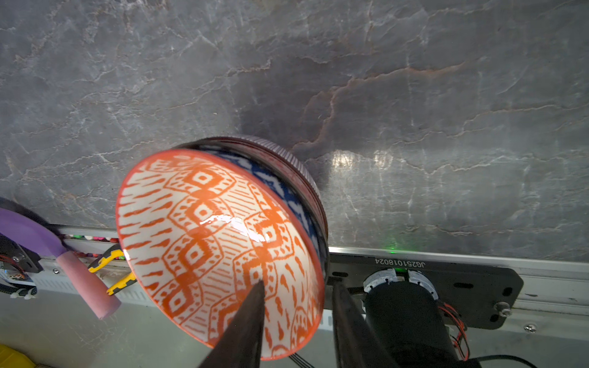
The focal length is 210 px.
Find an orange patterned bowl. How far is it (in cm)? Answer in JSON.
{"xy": [211, 234], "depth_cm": 14.9}
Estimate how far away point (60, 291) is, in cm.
34.4
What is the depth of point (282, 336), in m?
0.116
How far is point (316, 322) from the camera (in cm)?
9.6
